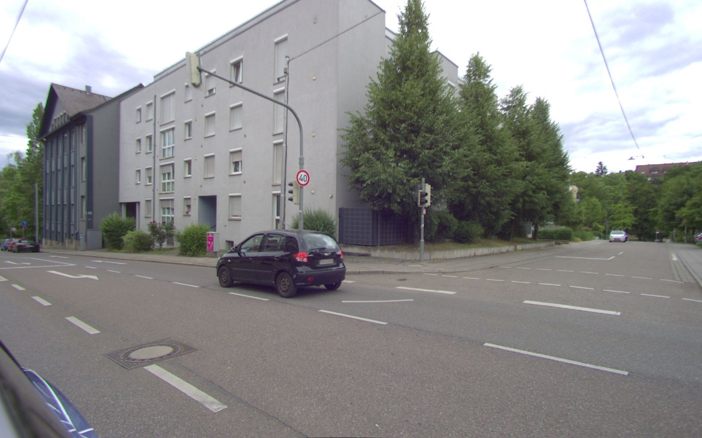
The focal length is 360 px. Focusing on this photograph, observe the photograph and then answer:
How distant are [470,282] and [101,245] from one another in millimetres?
36753

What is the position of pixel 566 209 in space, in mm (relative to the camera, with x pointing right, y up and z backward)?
(18236, 649, -30041)

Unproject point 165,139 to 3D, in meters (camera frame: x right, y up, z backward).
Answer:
(-14.97, 6.30, -30.34)

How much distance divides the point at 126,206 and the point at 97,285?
30875mm

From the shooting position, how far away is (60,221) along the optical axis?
42840 mm

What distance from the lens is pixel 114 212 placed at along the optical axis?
119ft

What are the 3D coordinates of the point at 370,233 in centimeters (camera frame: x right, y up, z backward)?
(108, -69, -1602)

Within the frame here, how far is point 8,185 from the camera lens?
200ft

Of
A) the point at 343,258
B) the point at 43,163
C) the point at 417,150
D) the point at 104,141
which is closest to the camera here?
the point at 343,258

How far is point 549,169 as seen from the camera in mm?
28648

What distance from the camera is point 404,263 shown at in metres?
14.2

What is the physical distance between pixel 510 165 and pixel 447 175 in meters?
6.07

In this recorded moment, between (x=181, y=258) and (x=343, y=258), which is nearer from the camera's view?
(x=343, y=258)

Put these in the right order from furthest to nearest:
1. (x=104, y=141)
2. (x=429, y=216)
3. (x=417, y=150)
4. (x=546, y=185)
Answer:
(x=104, y=141) → (x=546, y=185) → (x=429, y=216) → (x=417, y=150)

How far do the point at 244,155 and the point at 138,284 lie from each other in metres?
13.0

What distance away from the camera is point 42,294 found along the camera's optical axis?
8.52m

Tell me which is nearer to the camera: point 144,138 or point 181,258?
point 181,258

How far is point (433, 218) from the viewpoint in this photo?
17303 millimetres

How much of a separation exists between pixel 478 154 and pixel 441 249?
4769 mm

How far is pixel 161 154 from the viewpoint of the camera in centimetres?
3027

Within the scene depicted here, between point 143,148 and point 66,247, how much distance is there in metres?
16.6

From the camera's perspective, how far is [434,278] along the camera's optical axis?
10876 millimetres
